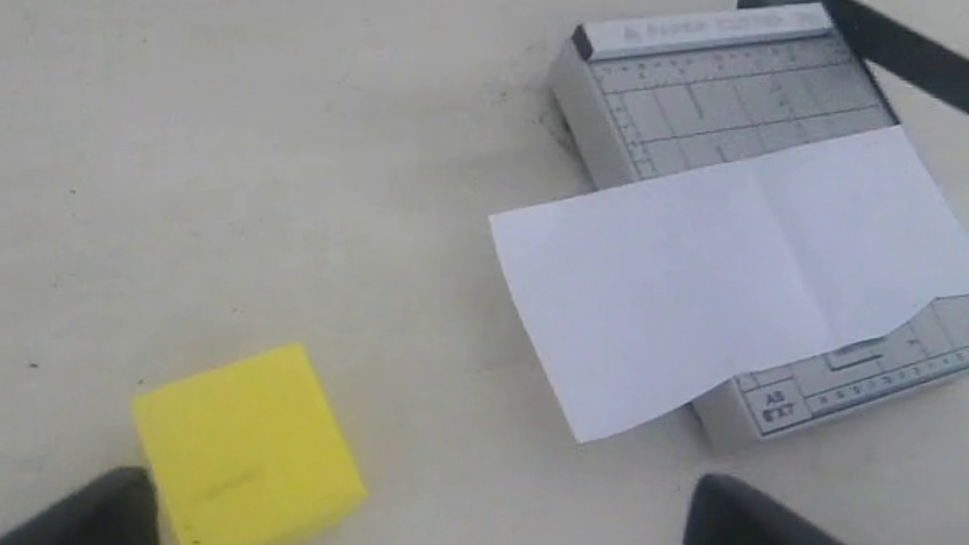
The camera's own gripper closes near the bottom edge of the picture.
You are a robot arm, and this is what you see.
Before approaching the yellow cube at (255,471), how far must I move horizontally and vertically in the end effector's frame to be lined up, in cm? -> Go 5.6 cm left and 6.0 cm down.
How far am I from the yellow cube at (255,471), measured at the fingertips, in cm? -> It's 15.2 cm.
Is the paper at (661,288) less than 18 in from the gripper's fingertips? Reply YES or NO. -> YES
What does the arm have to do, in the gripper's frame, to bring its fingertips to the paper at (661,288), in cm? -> You'd move 10.8 cm right, 3.1 cm down and 24.5 cm forward.
